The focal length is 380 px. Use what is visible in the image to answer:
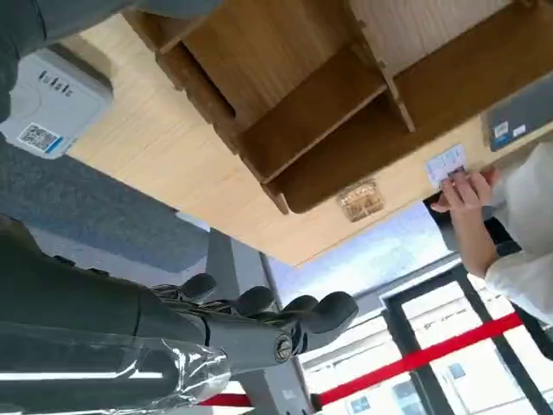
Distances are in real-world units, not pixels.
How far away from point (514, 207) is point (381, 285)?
103.50 inches

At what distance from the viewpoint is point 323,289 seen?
119.23 inches

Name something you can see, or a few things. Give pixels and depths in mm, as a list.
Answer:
- sensor [360,199]: 552 mm
- card [444,163]: 557 mm
- box [322,104]: 243 mm

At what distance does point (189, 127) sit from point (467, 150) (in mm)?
401

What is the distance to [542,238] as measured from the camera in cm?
82.5

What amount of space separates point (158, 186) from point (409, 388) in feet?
10.869

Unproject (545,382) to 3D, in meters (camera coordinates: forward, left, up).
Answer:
(2.852, -1.992, -1.300)

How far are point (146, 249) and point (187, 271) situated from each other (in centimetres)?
34.7

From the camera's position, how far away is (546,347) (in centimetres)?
93.1

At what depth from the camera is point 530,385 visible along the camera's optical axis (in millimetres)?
2786

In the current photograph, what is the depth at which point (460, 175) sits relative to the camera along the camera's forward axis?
23.34 inches

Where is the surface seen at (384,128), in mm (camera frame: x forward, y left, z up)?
(252, -71, 52)

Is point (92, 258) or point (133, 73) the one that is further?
point (92, 258)

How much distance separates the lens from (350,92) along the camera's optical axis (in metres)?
0.233

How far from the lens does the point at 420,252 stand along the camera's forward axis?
9.945 ft

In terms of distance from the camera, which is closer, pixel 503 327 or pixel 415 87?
pixel 415 87

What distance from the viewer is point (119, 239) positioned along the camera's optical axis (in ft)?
5.540
